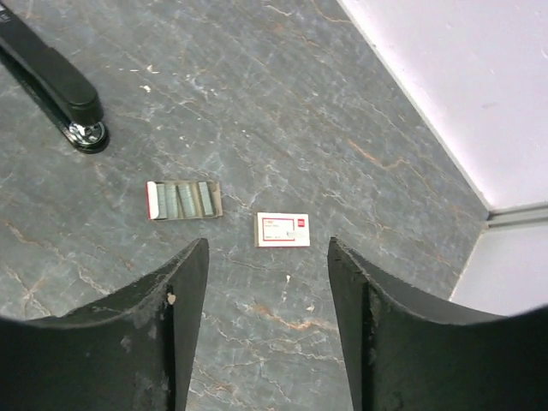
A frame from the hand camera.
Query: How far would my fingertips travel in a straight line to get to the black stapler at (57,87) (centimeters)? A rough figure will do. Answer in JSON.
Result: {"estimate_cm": 23}
